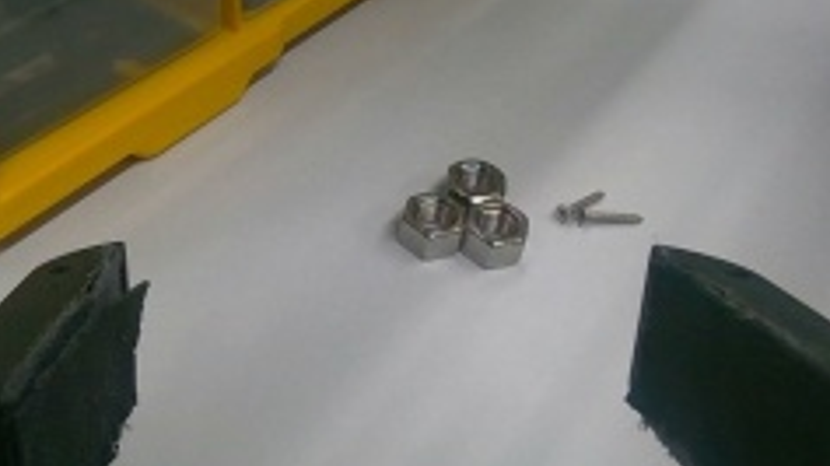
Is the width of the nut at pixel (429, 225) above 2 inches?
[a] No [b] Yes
a
